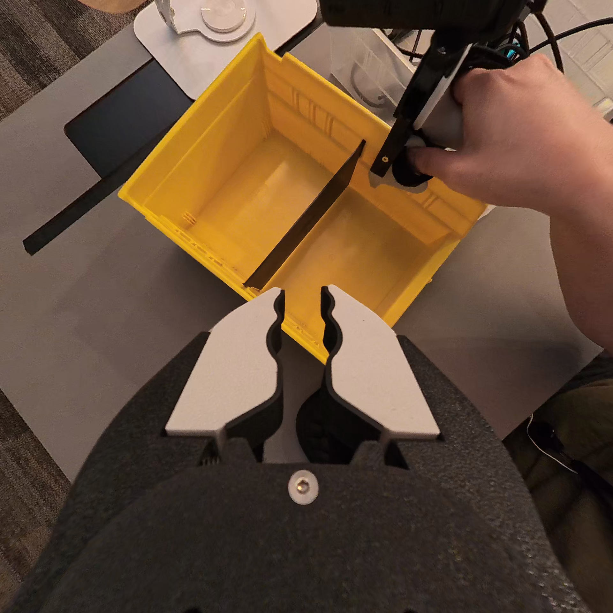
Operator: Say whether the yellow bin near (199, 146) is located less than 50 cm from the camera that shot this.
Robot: Yep.
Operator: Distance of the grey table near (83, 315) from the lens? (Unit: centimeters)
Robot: 33.8
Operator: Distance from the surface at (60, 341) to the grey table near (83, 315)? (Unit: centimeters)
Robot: 4.4
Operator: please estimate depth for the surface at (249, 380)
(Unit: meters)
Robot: 0.076
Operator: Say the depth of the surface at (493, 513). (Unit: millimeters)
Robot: 50
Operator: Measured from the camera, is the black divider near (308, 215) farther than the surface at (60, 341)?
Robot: Nope.
